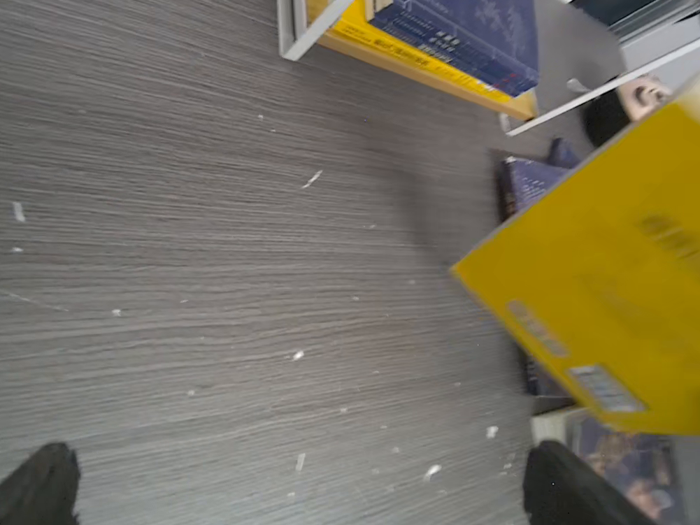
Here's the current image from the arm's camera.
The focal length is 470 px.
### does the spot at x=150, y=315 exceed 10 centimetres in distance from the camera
yes

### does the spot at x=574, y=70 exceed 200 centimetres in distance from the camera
no

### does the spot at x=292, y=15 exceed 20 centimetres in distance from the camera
yes

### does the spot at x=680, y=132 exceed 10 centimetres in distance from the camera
yes

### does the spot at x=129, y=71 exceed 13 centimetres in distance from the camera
yes

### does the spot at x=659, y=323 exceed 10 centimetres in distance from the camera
yes

